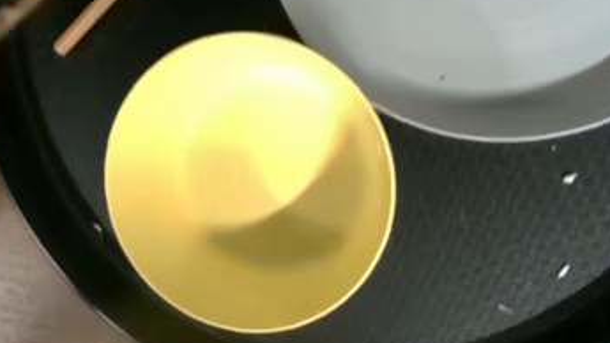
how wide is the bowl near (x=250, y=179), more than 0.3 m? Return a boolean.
false
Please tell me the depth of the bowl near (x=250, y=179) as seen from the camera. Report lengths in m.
0.274 m
